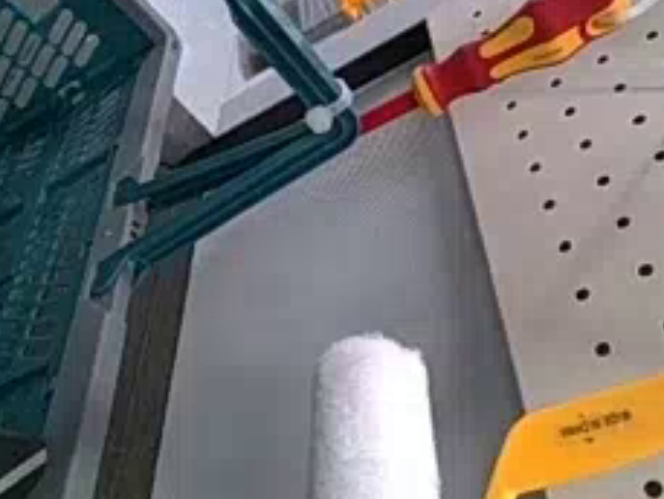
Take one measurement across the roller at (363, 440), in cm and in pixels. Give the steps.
Actual span ≈ 3.9 cm
Edge pixels: (314, 440), (433, 440)
Span in pixels = 433 − 314 = 119 px
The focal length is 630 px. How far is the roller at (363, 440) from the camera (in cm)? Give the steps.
Depth = focal length × actual span ÷ span in pixels = 630 × 3.9 ÷ 119 = 20.6 cm
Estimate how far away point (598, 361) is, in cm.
26.2
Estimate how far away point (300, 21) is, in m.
0.454
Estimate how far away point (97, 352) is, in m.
0.223
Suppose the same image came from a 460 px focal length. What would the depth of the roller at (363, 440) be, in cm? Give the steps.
Depth = focal length × actual span ÷ span in pixels = 460 × 3.9 ÷ 119 = 15.1 cm
